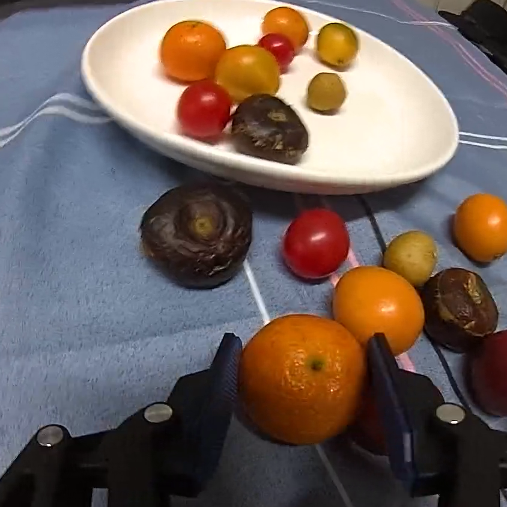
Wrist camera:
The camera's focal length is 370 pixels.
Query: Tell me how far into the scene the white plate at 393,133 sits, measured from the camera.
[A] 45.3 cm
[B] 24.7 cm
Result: [B]
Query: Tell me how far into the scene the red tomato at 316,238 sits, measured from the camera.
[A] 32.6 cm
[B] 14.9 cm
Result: [B]
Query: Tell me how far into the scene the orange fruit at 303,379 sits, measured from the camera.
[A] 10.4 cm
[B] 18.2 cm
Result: [A]
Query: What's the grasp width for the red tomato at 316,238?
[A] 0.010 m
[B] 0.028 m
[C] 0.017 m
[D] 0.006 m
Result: [B]
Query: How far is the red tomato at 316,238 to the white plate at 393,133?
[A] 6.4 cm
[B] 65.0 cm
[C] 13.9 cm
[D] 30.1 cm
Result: [C]
